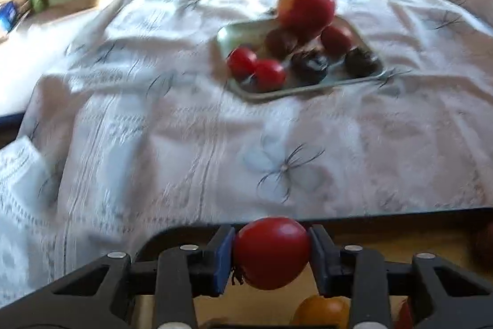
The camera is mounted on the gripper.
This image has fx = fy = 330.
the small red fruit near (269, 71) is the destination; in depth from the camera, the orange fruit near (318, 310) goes farther
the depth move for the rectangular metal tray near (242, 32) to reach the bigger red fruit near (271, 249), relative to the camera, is closer
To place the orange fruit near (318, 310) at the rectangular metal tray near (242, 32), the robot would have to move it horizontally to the left in the image.
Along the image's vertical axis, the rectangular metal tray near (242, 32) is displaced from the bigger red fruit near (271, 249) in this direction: up.
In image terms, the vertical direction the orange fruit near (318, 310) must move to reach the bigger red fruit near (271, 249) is up.
